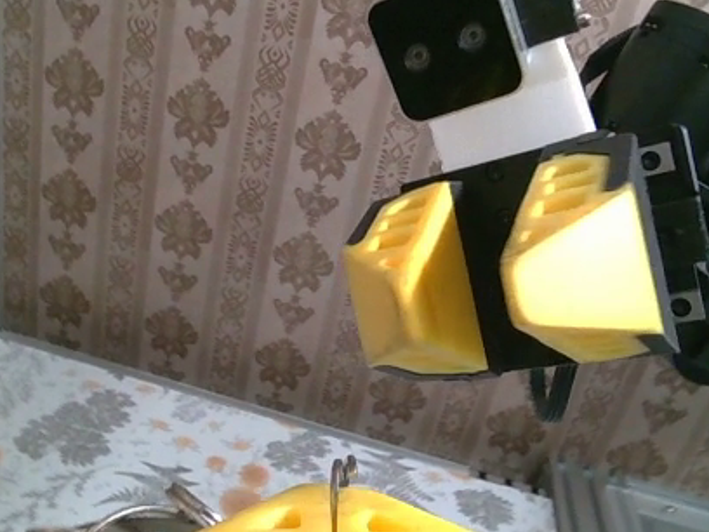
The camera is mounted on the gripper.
1. Depth check: which is nearer the camera, pixel (390,61) or pixel (369,39)?
Pixel (390,61).
2. Is it the case that pixel (70,157) is closer to the camera than pixel (337,527)? True or false?
False.
3. What's the depth to pixel (235,148)?
Around 71.4 cm.
